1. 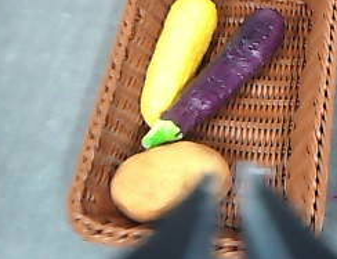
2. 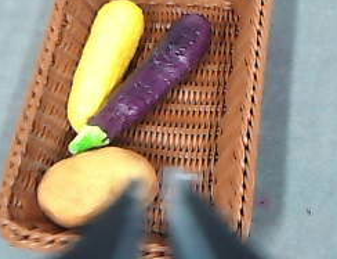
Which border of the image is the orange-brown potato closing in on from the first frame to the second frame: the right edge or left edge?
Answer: left edge
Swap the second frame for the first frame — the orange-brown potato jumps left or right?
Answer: right
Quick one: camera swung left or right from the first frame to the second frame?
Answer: right
